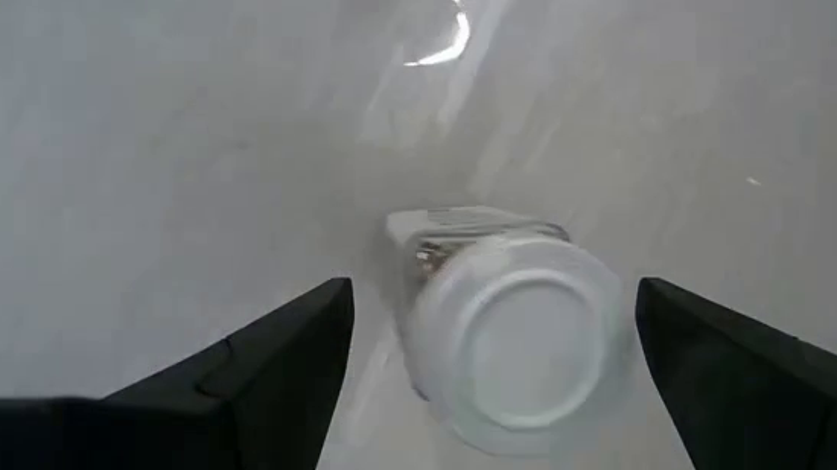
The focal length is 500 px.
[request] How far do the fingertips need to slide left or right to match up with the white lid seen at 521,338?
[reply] Right 0.3 cm
